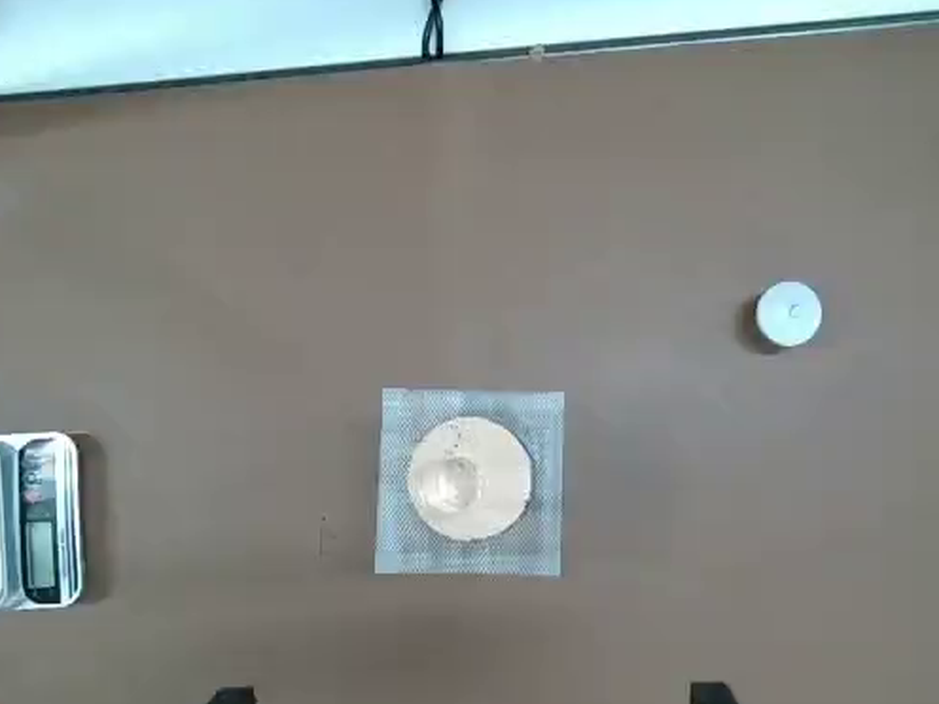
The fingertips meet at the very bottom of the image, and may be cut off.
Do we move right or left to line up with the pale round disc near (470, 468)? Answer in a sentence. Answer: To grasp the pale round disc near (470, 468), the jaws have to slide left.
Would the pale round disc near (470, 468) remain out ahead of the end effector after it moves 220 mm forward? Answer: Yes
